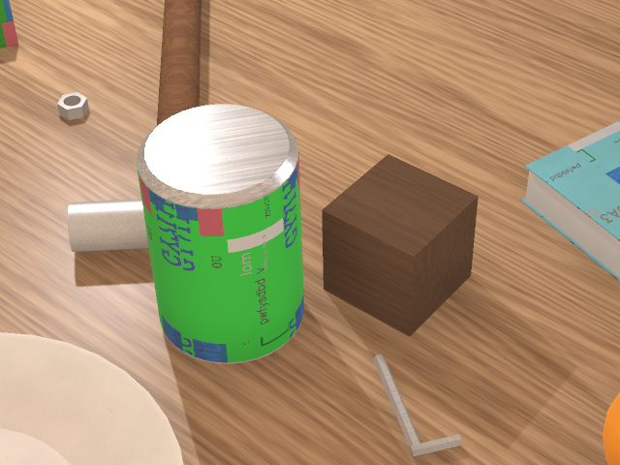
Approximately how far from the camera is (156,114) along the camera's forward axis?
30.13 inches

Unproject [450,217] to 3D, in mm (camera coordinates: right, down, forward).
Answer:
(69, -7, 606)

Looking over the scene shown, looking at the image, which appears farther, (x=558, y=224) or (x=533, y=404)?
(x=558, y=224)

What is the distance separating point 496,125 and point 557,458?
250 millimetres

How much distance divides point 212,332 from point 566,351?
0.175 m

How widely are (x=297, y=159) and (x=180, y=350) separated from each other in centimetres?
12.0

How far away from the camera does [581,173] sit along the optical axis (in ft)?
2.210

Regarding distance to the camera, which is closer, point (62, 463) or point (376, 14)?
point (62, 463)

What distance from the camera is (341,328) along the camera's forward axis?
24.73 inches

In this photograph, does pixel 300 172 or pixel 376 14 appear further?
pixel 376 14

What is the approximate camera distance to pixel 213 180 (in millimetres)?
545

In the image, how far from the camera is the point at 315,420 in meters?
0.584

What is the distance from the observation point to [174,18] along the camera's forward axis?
31.46 inches

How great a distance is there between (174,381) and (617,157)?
274mm

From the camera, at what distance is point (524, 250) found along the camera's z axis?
2.191ft

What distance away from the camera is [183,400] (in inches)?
23.44

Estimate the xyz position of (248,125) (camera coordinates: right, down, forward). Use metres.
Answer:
(-0.029, -0.050, 0.574)
